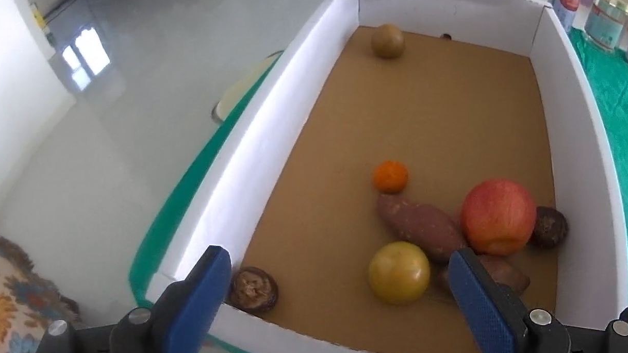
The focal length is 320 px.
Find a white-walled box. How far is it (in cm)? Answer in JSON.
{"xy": [259, 144], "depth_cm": 24.6}
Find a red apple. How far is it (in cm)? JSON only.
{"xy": [499, 216], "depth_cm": 21.3}
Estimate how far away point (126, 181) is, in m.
1.065
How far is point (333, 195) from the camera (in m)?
0.293
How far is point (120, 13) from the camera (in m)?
2.124
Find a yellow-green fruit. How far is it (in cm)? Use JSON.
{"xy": [398, 272], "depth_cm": 21.0}
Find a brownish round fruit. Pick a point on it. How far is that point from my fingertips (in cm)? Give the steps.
Where the fingertips would meet: pixel (336, 247), depth ≈ 13.1 cm
Brownish round fruit: pixel (386, 40), depth ≈ 39.0 cm
Ahead = object depth − fingertip depth = 39.0 − 13.1 = 25.9 cm
Right of the fingertips ≈ 6.5 cm
Down from the fingertips ≈ -19.6 cm
Straight-line distance = √(ahead² + right² + down²) = √(25.9² + 6.5² + (-19.6)²) = 33.1 cm
